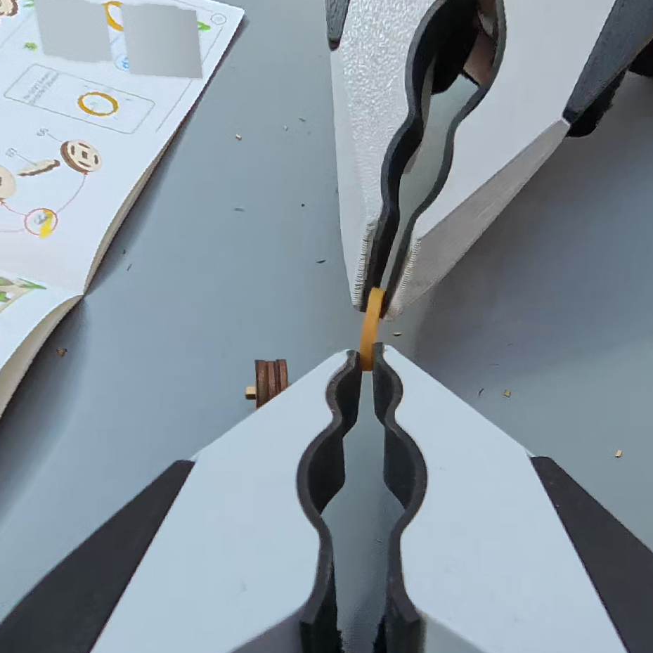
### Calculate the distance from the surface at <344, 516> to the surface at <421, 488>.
8 centimetres

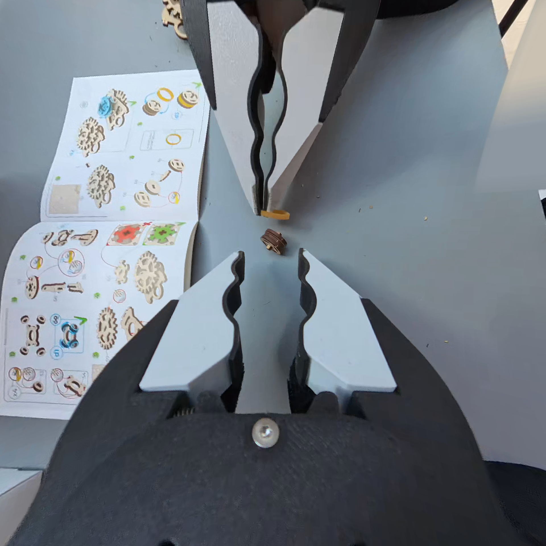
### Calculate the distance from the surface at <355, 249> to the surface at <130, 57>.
29 centimetres

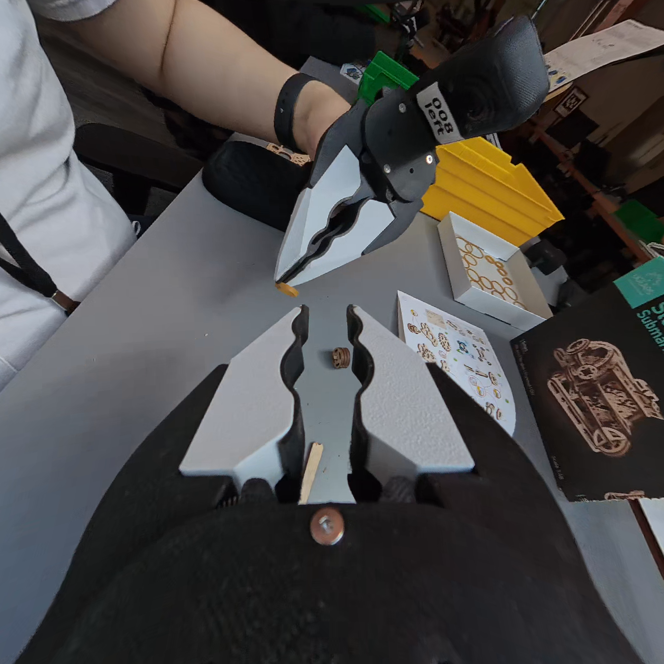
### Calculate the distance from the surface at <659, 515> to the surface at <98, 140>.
89 centimetres

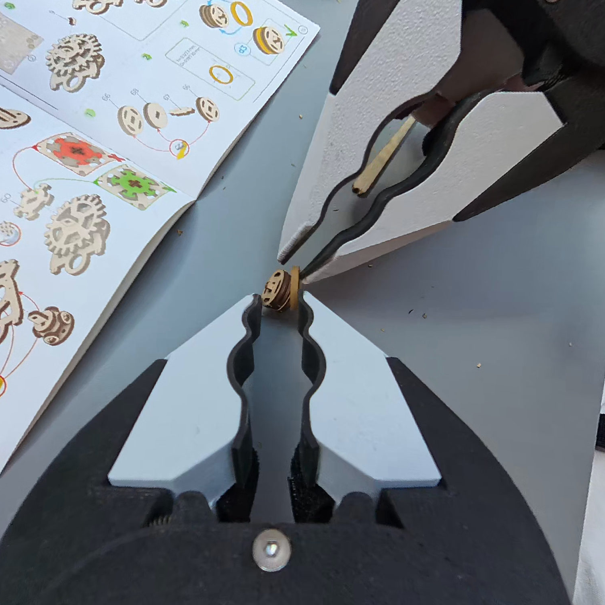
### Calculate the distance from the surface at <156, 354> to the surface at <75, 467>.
8 centimetres

